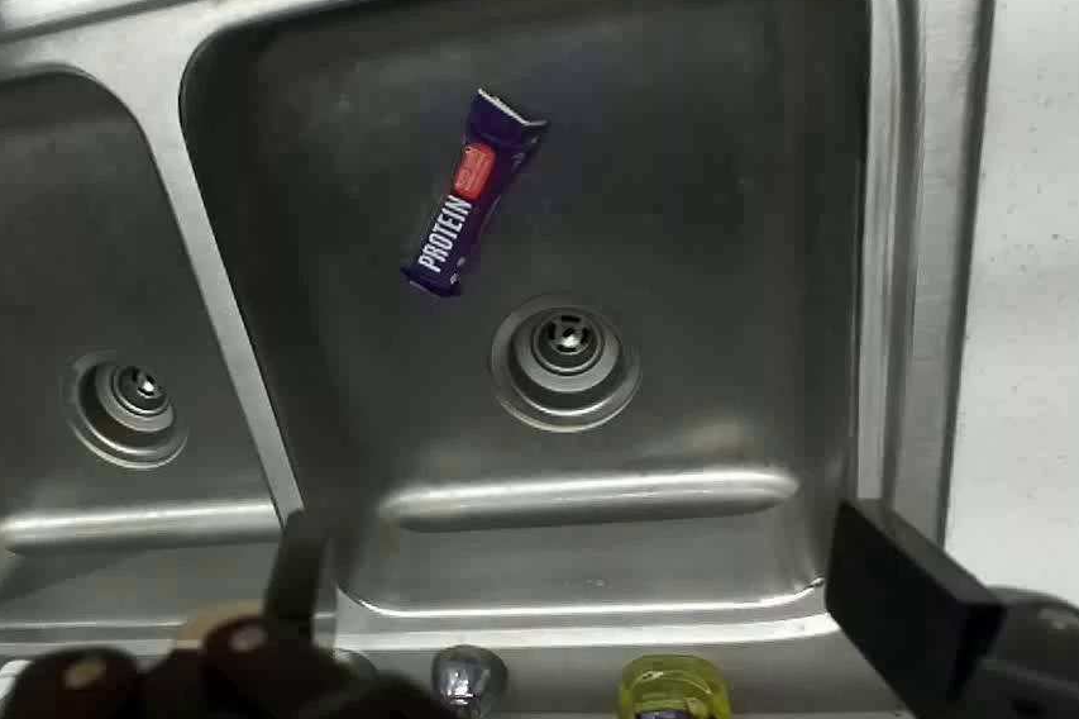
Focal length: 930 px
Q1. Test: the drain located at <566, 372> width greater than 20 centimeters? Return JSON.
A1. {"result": false}

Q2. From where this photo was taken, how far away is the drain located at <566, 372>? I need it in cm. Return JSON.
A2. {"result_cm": 68.8}

